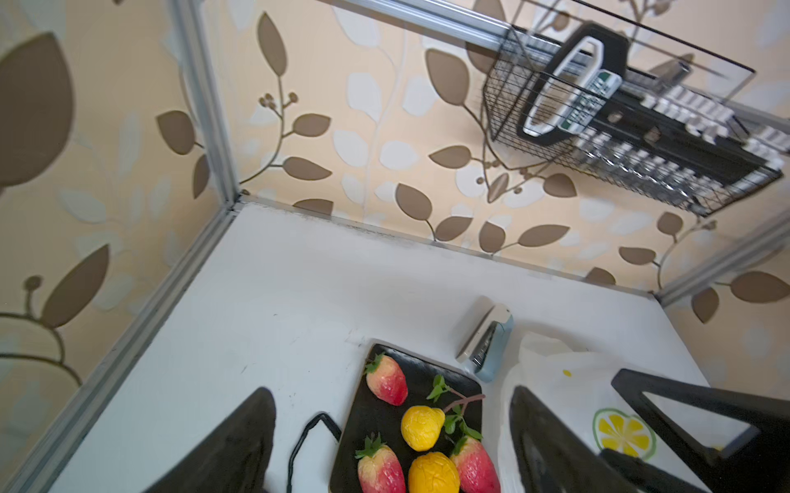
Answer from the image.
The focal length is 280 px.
What lateral and vertical jog brings the TCP onto the line toward the dark square plate @ (374, 416)?
2.7 cm to the left and 31.2 cm down
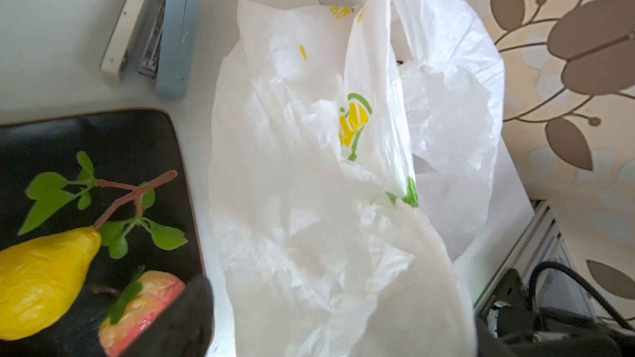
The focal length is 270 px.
What lateral and vertical jog brings the TCP onto the line toward the stapler @ (154, 32)?
14.8 cm to the left and 5.7 cm up
